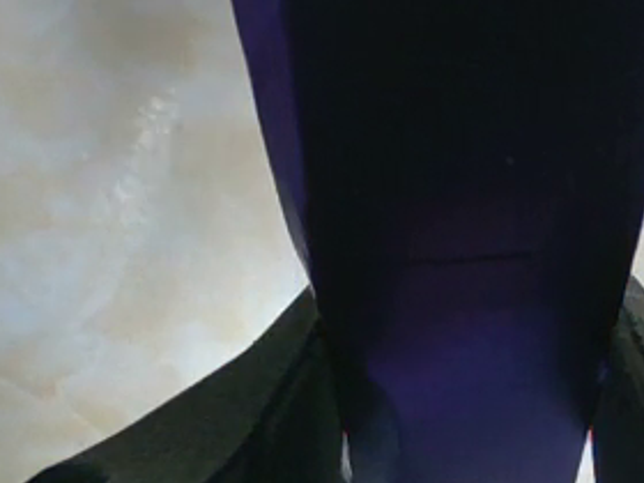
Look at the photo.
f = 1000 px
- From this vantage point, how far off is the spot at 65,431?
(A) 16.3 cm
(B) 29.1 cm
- (B)
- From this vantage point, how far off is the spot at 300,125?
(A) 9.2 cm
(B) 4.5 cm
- (A)
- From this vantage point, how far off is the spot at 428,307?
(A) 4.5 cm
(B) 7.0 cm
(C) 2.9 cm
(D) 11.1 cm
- (D)
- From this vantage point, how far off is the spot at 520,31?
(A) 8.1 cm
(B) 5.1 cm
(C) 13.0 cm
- (A)
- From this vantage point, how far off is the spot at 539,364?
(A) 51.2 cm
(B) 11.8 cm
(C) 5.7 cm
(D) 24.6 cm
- (B)
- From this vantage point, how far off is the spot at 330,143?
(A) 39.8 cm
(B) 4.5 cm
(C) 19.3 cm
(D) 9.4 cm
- (D)
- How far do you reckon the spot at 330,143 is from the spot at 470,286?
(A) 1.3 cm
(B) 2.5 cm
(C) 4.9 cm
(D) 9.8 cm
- (B)
